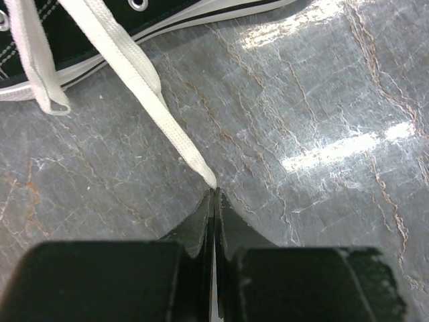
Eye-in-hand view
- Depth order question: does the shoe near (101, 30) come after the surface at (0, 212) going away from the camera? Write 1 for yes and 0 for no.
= 0
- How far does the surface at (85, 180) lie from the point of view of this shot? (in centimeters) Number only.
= 18.2
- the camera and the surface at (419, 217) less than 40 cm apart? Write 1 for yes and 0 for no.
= 1
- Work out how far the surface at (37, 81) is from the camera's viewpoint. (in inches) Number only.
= 4.8
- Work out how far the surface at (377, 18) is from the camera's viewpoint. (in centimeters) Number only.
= 13.9
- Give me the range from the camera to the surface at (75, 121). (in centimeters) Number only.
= 17.4
